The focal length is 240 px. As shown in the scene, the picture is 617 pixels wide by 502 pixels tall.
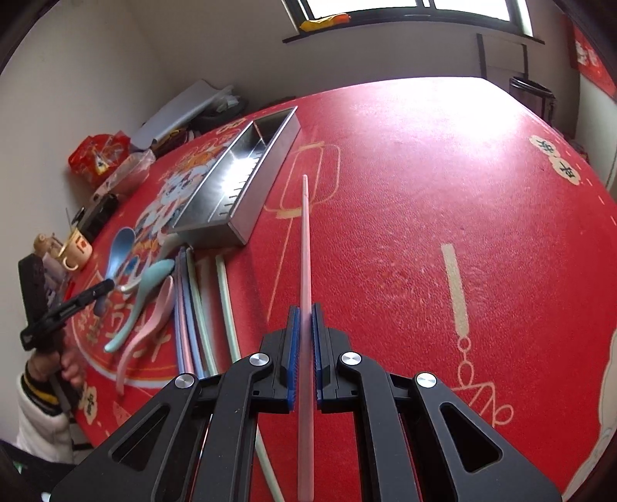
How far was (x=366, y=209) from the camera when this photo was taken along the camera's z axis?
0.207m

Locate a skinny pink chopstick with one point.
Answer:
(305,239)

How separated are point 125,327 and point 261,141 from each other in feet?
1.229

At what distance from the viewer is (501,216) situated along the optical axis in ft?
0.491

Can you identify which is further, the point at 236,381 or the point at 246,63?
the point at 246,63

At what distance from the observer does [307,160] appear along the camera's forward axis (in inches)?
11.58

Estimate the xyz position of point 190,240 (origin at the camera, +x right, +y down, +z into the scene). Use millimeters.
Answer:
(-127, -18, 245)

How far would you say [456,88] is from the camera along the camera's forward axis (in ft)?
1.084

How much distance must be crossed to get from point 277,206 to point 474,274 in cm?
20.2

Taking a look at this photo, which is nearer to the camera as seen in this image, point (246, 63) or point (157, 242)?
point (157, 242)

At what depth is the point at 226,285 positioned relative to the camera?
0.671 ft

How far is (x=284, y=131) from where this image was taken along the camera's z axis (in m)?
0.312

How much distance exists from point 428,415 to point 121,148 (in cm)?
114.1

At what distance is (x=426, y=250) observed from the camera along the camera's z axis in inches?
6.34

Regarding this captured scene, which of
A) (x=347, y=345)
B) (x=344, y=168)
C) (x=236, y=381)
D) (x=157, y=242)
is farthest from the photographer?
(x=157, y=242)

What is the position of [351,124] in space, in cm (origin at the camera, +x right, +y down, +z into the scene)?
(7.5, -20.7, 32.8)

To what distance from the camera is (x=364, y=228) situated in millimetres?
195

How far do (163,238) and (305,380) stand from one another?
1.053 feet
